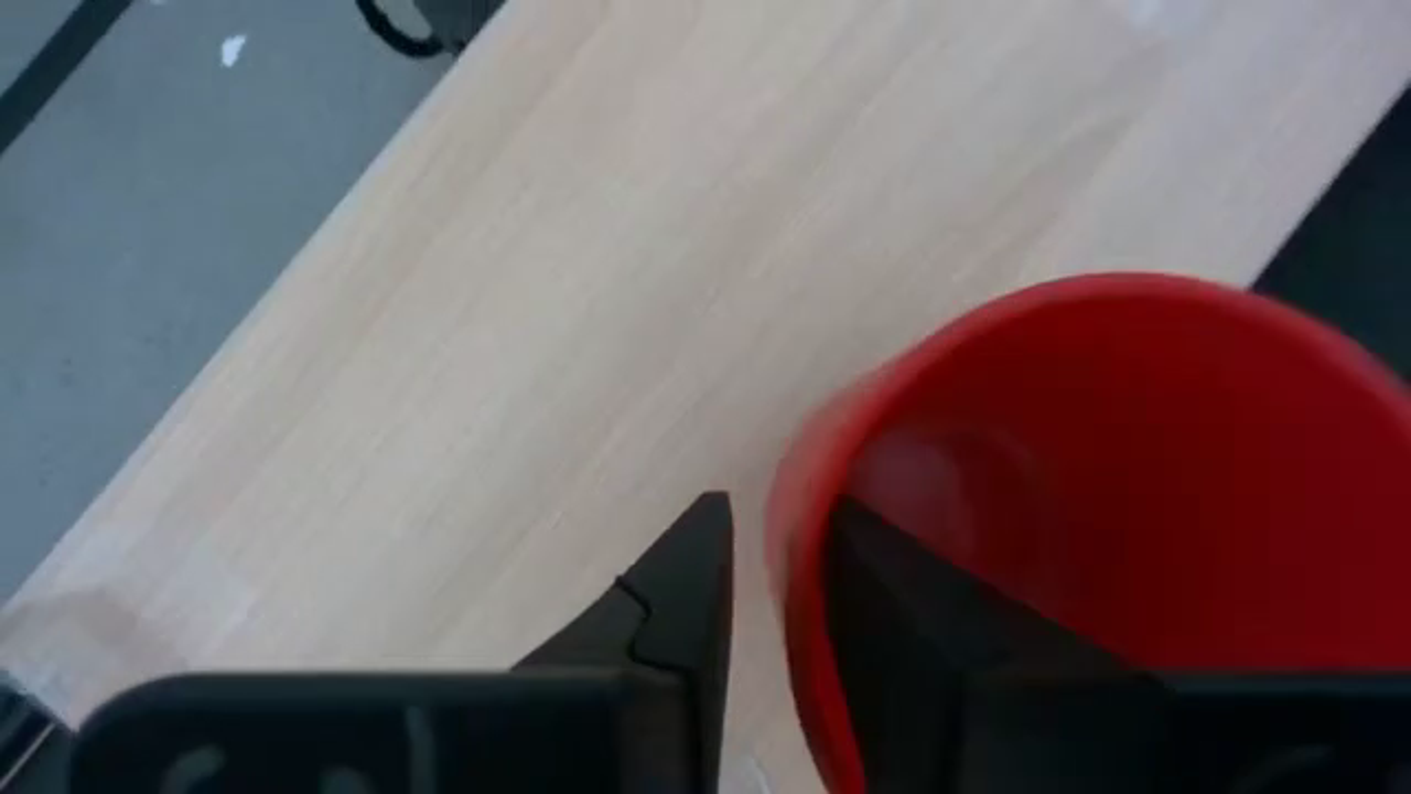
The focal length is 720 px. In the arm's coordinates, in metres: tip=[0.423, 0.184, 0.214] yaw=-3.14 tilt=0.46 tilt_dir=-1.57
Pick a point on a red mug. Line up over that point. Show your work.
Red mug: at (1129, 526)
Where the gripper would land: (752, 511)
Error right in the image ≈ 0.073 m
Error up in the image ≈ -0.002 m
Image right, in the arm's axes = (cos(yaw), sin(yaw)) = (cos(-3.14), sin(-3.14)) = (-1.000, -0.002)
Image up, in the arm's axes = (-sin(yaw), cos(yaw)) = (0.002, -1.000)
Move = error right × image right + error up × image up = 0.073 × (-1.000, -0.002) + (-0.002) × (0.002, -1.000) = (-0.073, 0.002) m
Goal = tip + move = (0.423, 0.184) + (-0.073, 0.002) = (0.350, 0.186) m
Length of the move = √((-0.073)² + 0.002²) = 0.073 m
Lined up already (within 0.02 m)? 0.073 ≥ 0.02, so no
